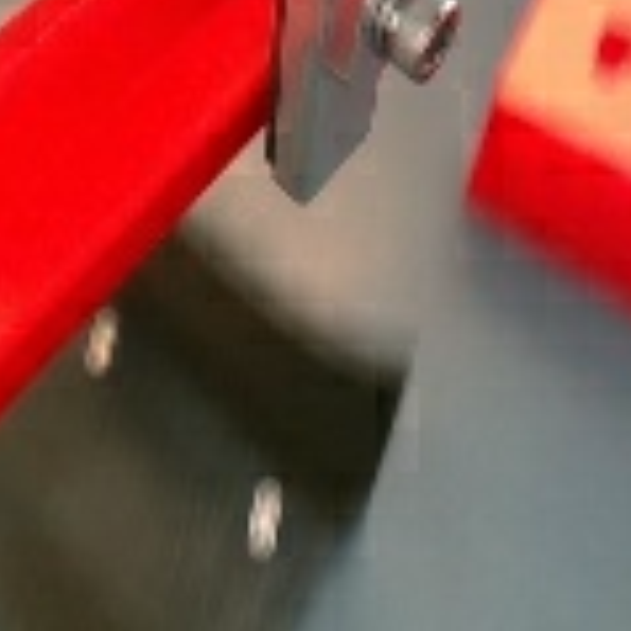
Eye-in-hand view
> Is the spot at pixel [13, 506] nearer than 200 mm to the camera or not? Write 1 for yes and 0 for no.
0
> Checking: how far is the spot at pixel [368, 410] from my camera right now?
About 249 mm from the camera.
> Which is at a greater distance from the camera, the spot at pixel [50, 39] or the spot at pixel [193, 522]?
Farther: the spot at pixel [193, 522]
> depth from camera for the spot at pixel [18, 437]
Estimated at 279 mm.
